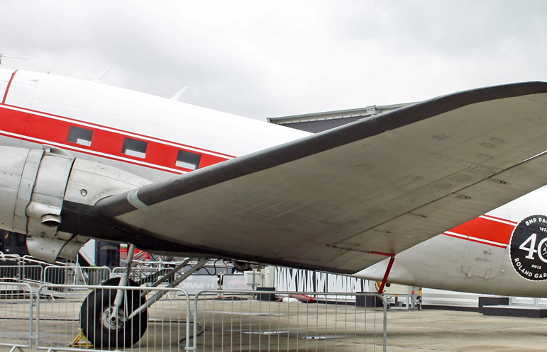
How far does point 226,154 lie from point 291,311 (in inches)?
124

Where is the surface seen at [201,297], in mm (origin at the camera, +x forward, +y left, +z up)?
(10894, 1055, -1816)

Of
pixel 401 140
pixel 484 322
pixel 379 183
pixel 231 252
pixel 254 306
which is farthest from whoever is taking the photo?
pixel 484 322

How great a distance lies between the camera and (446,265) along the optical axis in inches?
418

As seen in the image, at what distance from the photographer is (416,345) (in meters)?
10.4

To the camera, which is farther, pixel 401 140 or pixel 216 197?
pixel 216 197

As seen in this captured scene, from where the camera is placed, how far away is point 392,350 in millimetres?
9604

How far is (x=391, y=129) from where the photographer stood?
17.9 feet

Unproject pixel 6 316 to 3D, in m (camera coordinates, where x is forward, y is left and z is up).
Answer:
(11.09, 3.89, -2.07)

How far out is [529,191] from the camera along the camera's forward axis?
22.6ft

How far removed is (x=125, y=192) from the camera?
8706 millimetres

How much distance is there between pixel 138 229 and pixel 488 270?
543 centimetres

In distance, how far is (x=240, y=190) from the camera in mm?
6905

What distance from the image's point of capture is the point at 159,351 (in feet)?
30.2

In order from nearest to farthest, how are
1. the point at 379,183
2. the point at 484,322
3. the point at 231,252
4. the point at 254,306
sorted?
the point at 379,183, the point at 231,252, the point at 254,306, the point at 484,322

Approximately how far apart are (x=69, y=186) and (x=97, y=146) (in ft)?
2.80

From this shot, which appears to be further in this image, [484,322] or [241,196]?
[484,322]

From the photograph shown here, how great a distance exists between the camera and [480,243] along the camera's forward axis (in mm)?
10628

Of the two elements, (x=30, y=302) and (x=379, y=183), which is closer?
(x=379, y=183)

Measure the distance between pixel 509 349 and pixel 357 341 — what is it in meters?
2.24

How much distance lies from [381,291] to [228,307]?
14.5ft

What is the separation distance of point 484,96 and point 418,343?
665cm

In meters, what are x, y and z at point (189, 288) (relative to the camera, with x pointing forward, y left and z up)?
(22.56, 2.53, -3.47)
